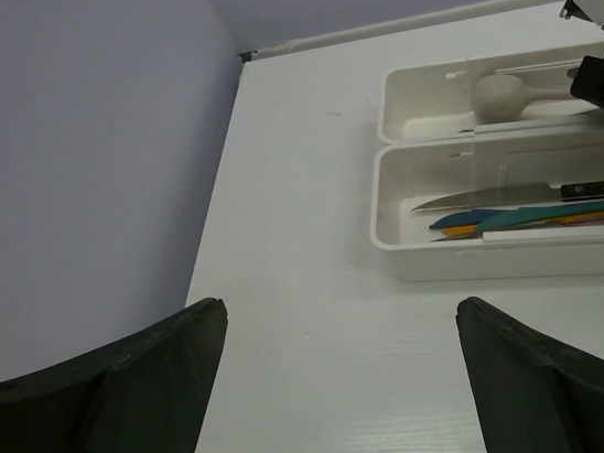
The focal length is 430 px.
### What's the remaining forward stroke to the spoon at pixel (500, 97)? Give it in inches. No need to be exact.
11 in.

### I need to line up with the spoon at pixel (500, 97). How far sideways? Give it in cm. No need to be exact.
14 cm right.

